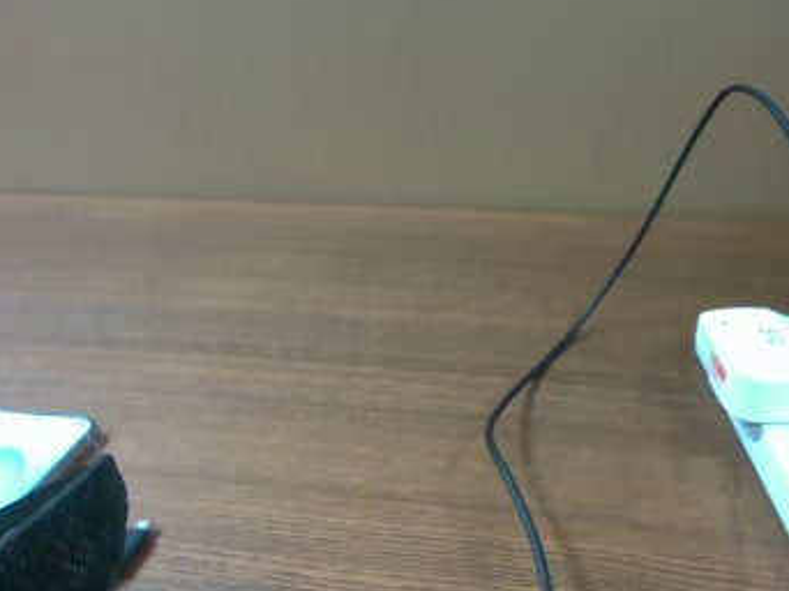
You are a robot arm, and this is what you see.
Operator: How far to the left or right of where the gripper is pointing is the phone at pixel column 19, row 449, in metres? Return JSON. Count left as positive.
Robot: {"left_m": 0.23}
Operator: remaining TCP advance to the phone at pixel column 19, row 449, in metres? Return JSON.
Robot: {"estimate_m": 0.21}
